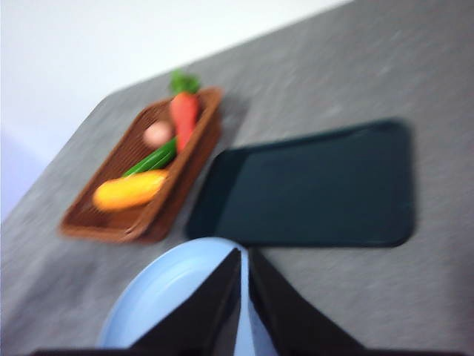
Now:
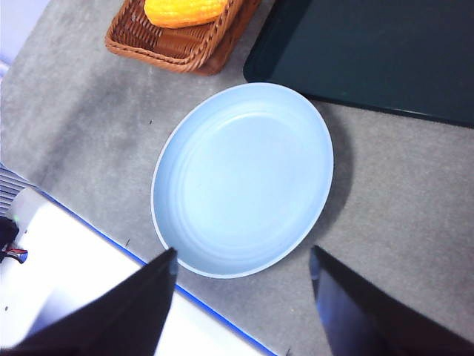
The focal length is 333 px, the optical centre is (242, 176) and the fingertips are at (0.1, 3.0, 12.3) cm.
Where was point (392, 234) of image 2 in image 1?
out of view
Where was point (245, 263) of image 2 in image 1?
out of view
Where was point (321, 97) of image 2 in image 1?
[256, 242]
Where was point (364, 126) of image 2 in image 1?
[293, 262]
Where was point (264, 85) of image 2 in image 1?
[199, 242]
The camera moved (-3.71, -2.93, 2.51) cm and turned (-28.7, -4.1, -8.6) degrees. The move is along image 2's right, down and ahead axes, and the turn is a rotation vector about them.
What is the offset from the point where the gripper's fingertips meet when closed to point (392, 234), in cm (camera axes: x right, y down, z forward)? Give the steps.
Same point in image 1: out of view, so can't triangulate
Depth ≈ 26.2 cm
Right of the camera = (x - centre x) * depth / focal length = (392 - 242) * 26.2 / 333 = 11.8 cm
Down from the camera = (y - centre y) * depth / focal length = (234 - 176) * 26.2 / 333 = 4.6 cm
From the fingertips = (right, down, depth) - fingertips = (11.8, 4.6, 26.2) - (0.1, 3.0, 12.3) = (11.7, 1.6, 13.9) cm
Between the fingers? no
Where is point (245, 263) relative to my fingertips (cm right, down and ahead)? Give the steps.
Same point in image 1: out of view, so can't triangulate
Depth ≈ 29.4 cm
Right of the camera = (x - centre x) * depth / focal length = (245 - 242) * 29.4 / 333 = 0.3 cm
Down from the camera = (y - centre y) * depth / focal length = (263 - 176) * 29.4 / 333 = 7.7 cm
From the fingertips = (right, down, depth) - fingertips = (0.3, 7.7, 29.4) - (0.1, 3.0, 12.3) = (0.2, 4.7, 17.1) cm
Between the fingers? no
